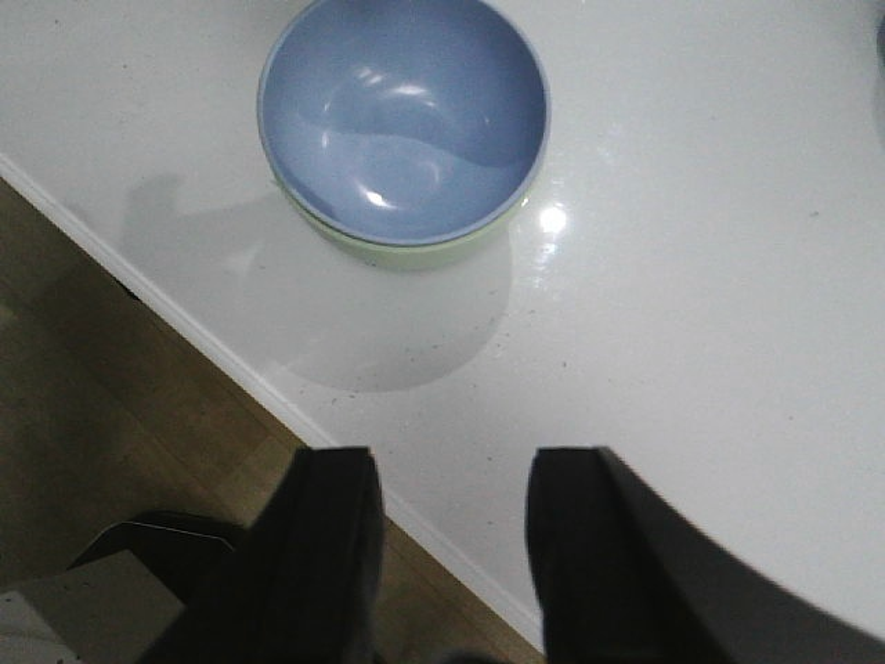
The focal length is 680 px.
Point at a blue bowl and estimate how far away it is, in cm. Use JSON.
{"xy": [404, 109], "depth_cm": 36.7}
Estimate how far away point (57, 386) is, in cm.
114.4
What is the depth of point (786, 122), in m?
0.40
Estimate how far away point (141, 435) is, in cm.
111.1
